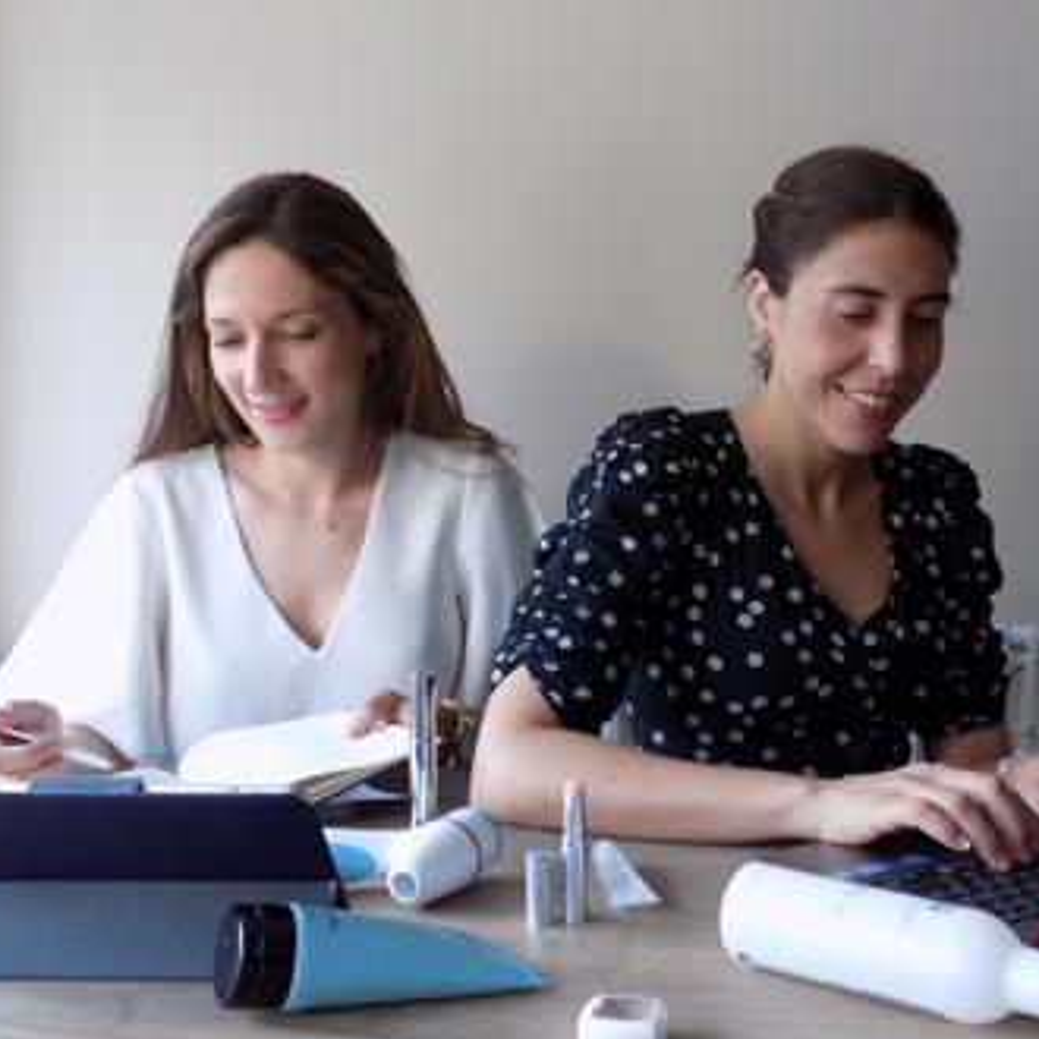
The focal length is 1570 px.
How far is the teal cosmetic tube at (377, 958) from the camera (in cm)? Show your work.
Edges: (213, 974), (542, 974)
True size ≈ 15.5 cm
Size in the image = 542 − 213 = 329 px
Depth = focal length × true size / size in the image = 1570 × 15.5 / 329 = 74.0 cm
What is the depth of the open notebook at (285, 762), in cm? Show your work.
Edges: (161, 784), (410, 744)
True size ≈ 18.3 cm
Size in the image = √((410 − 161)² + (784 − 744)²) = 252 px
Depth = focal length × true size / size in the image = 1570 × 18.3 / 252 = 114.0 cm
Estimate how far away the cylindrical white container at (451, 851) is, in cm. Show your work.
Edges: (385, 886), (502, 830)
True size ≈ 7.5 cm
Size in the image = √((502 − 385)² + (886 − 830)²) = 130 px
Depth = focal length × true size / size in the image = 1570 × 7.5 / 130 = 90.6 cm
